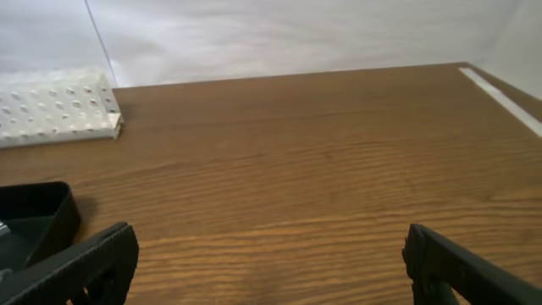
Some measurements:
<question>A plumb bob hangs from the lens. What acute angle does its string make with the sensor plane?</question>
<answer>Roughly 38°</answer>
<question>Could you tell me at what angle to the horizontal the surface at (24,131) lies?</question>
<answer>Roughly 90°</answer>
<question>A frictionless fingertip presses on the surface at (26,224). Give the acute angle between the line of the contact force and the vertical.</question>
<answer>Roughly 3°</answer>
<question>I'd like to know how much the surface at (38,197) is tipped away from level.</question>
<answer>Roughly 83°</answer>
